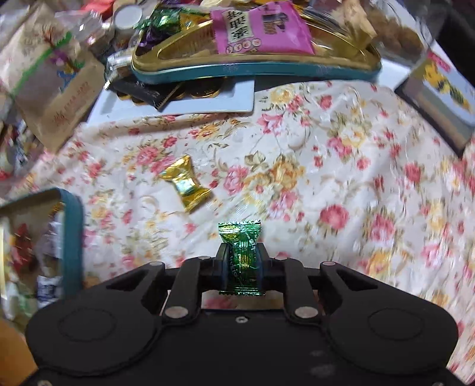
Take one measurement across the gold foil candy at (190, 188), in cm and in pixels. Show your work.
Actual span ≈ 4.7 cm
Edges: (172, 163), (202, 204)
Span in pixels = sqrt((202 - 172)^2 + (204 - 163)^2) = 51 px
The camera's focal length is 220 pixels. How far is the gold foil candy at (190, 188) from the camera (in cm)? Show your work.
Depth = focal length * actual span / span in pixels = 220 * 4.7 / 51 = 20.3 cm
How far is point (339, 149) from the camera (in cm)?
19.3
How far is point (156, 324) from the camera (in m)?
0.049
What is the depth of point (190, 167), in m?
0.196
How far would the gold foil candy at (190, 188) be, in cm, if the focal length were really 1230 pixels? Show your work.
Depth = focal length * actual span / span in pixels = 1230 * 4.7 / 51 = 113.4 cm
